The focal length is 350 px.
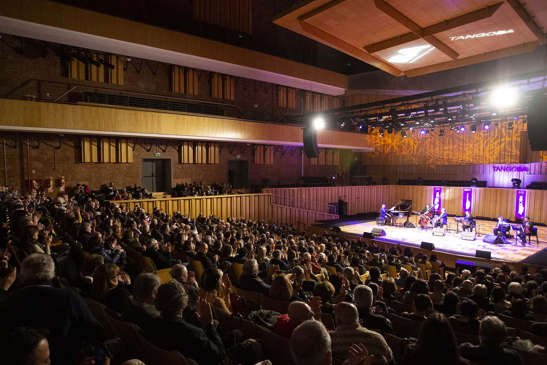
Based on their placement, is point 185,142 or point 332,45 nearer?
point 332,45

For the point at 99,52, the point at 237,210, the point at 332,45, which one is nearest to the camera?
the point at 332,45

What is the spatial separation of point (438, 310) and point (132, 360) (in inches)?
149

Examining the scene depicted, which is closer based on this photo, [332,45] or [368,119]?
[332,45]

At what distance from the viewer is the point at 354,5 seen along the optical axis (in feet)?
22.1

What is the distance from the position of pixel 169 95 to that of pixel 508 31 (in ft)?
39.9

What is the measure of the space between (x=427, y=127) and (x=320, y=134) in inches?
201

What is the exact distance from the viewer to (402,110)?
10671 millimetres

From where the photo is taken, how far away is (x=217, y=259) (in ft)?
17.9

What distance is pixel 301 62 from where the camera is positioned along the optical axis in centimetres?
1979

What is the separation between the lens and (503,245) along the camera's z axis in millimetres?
13001

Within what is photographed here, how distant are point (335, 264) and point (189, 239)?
9.39 feet

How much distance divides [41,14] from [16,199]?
6.06 metres

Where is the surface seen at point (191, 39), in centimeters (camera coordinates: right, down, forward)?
(-330, -567, 1380)

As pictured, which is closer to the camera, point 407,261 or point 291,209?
point 407,261

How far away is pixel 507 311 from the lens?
4463 millimetres

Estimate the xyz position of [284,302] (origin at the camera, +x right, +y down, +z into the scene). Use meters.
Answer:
(0.11, 1.25, 3.58)

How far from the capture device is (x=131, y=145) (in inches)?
559

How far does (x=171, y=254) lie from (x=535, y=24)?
8.36 metres

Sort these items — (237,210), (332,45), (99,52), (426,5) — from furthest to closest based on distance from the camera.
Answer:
(237,210), (99,52), (332,45), (426,5)

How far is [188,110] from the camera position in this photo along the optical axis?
51.9 feet

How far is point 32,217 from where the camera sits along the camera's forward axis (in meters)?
5.17

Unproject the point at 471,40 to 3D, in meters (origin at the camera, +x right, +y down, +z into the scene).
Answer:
(4.28, -3.08, 8.09)
